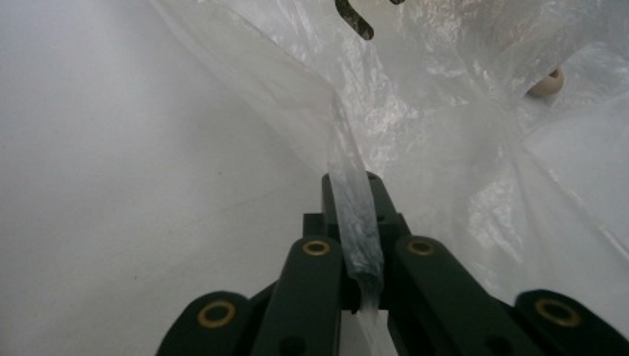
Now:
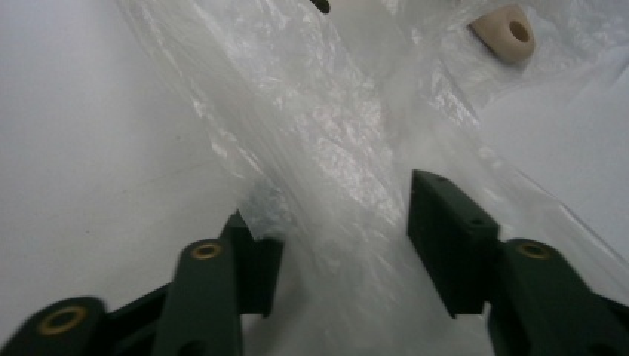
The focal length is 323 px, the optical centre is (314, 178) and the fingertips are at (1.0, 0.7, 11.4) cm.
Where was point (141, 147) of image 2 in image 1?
[183, 183]
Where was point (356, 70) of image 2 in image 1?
[400, 101]
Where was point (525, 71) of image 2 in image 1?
[553, 105]
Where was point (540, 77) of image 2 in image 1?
[567, 111]
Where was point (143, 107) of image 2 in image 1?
[181, 139]
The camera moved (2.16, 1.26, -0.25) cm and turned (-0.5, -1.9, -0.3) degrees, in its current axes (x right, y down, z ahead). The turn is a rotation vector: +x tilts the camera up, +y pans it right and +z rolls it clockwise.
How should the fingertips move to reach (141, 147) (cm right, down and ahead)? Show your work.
In image 1: (183, 183)
Lens distortion: small
Corrected for the turn = (183, 183) rotated by (0.5, 1.9, 0.3) degrees = (195, 179)
Shift in x = 195 - 141 = 54 px
Pixels from centre = 195 - 314 = -119 px
Depth = (focal length * move right - pixels from centre * move ahead) / shift = (323 * 2.16 - (-119) * (-0.25)) / 54 = (697.68 - 29.75) / 54 = 667.93 / 54 = 12.4 cm
Right of the camera = (x - centre x) * depth / focal length = (141 - 314) * 12.4 / 323 = -6.6 cm
Down from the camera = (y - centre y) * depth / focal length = (147 - 178) * 12.4 / 323 = -1.2 cm
From the fingertips = (right, down, depth) - fingertips = (-6.6, -1.2, 12.4) - (1.0, 0.7, 11.4) = (-7.6, -1.9, 1.0) cm
Between the fingers? no
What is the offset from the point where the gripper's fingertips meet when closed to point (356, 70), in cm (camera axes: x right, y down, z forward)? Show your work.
In image 1: (400, 101)
Lens distortion: small
Corrected for the turn = (400, 101) rotated by (0.5, 1.9, 0.3) degrees = (412, 98)
Shift in x = 412 - 356 = 56 px
Pixels from centre = 412 - 314 = 98 px
Depth = (focal length * move right - pixels from centre * move ahead) / shift = (323 * 2.16 - 98 * (-0.25)) / 56 = (697.68 - (-24.5)) / 56 = 722.18 / 56 = 12.9 cm
Right of the camera = (x - centre x) * depth / focal length = (356 - 314) * 12.9 / 323 = 1.7 cm
Down from the camera = (y - centre y) * depth / focal length = (70 - 178) * 12.9 / 323 = -4.3 cm
From the fingertips = (right, down, depth) - fingertips = (1.7, -4.3, 12.9) - (1.0, 0.7, 11.4) = (0.7, -5.0, 1.5) cm
Between the fingers? no
